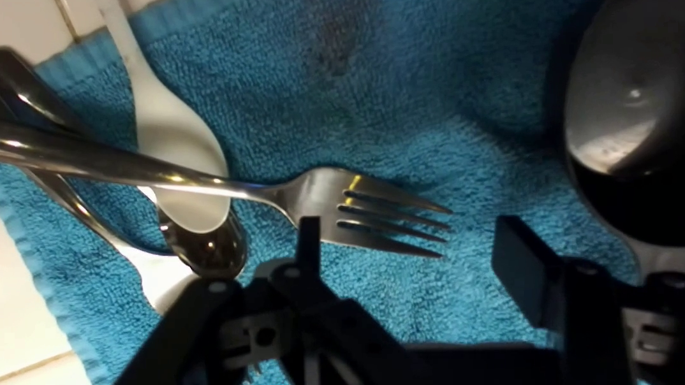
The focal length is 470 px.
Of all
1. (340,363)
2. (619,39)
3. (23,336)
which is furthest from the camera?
(23,336)

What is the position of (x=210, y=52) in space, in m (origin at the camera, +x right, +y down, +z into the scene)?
(-0.050, -0.053, 0.175)

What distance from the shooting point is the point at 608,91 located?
17.4 cm

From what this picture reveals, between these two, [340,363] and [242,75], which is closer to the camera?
[340,363]

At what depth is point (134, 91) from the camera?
175 millimetres

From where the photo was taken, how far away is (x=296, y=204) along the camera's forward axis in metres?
0.181

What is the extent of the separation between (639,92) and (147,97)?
182mm

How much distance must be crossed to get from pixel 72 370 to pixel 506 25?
0.230 m

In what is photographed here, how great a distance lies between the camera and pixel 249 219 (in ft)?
0.613

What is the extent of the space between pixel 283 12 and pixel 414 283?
11.6 centimetres

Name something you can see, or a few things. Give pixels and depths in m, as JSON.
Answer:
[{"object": "black pan", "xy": [677, 211], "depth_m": 0.165}, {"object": "fork", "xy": [324, 197], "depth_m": 0.180}, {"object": "blue towel", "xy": [270, 79], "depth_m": 0.176}, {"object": "white spoon", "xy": [180, 136], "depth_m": 0.176}]

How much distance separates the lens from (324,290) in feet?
0.373

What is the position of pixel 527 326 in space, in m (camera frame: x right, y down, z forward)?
(0.073, 0.053, 0.190)

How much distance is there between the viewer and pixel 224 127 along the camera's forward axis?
17.8 centimetres

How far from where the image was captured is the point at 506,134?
0.176 metres

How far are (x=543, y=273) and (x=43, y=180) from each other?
0.600ft

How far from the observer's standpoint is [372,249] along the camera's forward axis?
185 mm

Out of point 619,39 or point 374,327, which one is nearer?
point 374,327
